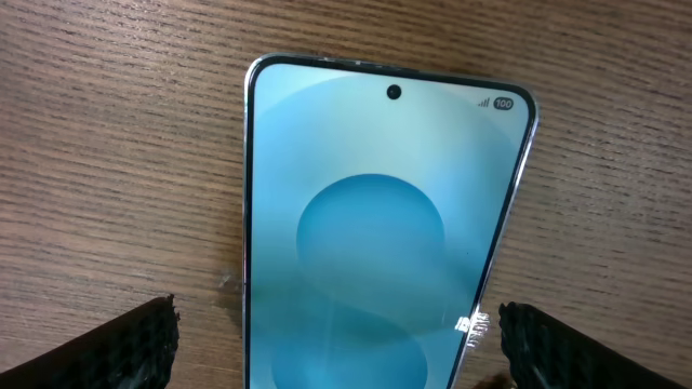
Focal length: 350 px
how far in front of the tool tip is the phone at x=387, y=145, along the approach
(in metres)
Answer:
0.015 m
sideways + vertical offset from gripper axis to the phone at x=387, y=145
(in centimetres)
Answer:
right 1.1 cm; up 4.5 cm
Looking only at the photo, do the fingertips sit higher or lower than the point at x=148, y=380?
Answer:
higher
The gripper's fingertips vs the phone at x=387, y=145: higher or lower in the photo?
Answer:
lower
